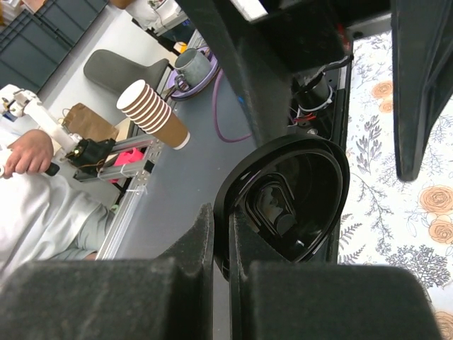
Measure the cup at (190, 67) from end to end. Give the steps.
True size ≈ 11.5 cm
Opposite edges: (174, 84), (203, 55)
Apparent size = √((203 - 174)² + (84 - 55)²) = 41 px
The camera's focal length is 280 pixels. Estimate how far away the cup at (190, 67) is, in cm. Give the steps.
Distance from the camera = focal length × true size / apparent size = 280 × 11.5 / 41 = 78.5 cm
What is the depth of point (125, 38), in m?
2.335
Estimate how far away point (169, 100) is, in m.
0.890
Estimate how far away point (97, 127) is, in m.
1.890
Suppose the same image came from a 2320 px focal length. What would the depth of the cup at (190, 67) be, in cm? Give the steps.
Distance from the camera = focal length × true size / apparent size = 2320 × 11.5 / 41 = 650.7 cm
